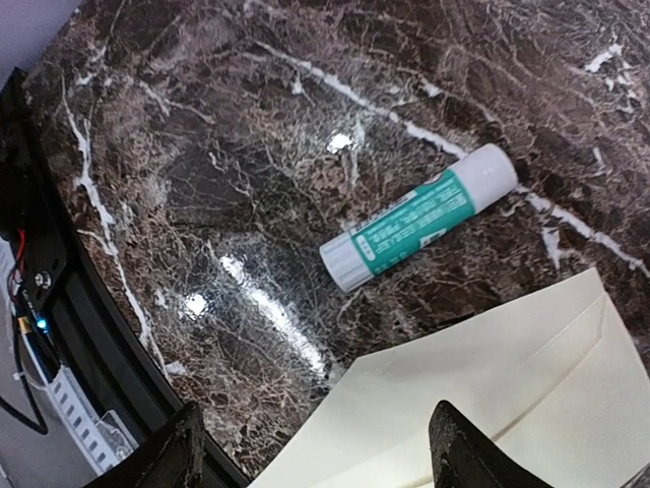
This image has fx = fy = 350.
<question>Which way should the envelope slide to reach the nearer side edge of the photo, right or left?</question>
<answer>right</answer>
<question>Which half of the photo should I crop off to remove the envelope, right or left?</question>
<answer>right</answer>
